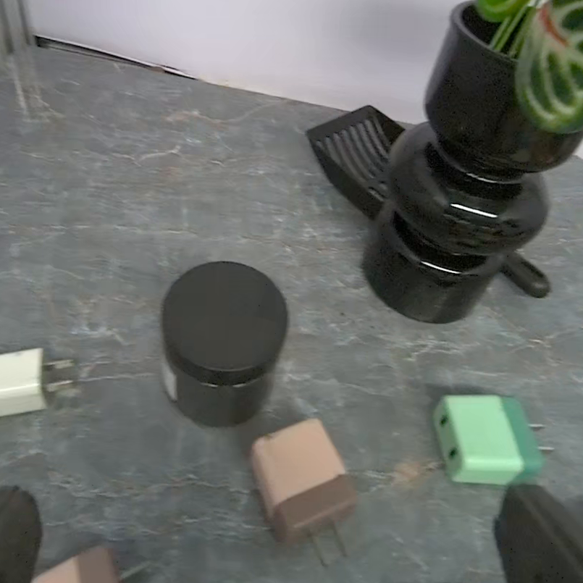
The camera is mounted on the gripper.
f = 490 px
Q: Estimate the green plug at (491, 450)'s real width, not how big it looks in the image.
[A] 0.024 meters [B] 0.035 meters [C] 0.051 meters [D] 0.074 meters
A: C
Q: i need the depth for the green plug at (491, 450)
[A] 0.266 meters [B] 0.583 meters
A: A
